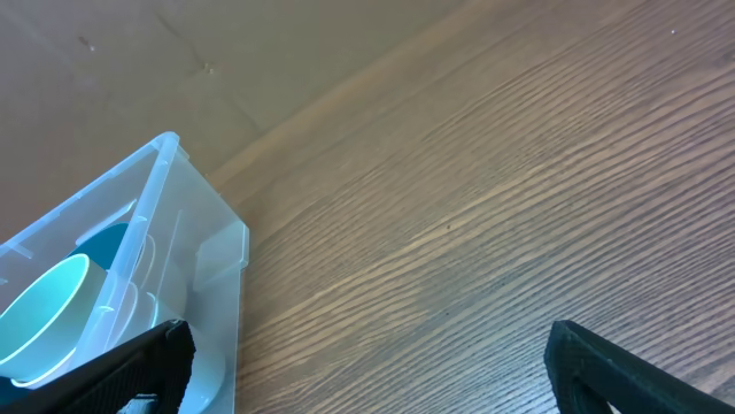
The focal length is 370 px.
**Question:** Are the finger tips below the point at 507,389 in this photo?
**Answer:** no

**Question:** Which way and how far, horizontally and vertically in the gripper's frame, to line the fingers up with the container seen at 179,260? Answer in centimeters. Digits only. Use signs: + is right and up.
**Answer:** -15, -9

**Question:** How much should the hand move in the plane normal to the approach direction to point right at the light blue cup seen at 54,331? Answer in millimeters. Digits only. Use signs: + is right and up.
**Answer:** -173, -78

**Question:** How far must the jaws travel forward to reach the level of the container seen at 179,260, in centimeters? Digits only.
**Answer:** 18

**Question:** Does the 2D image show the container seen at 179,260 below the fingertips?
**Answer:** no

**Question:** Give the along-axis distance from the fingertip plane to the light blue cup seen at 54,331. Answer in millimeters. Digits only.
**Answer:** 84

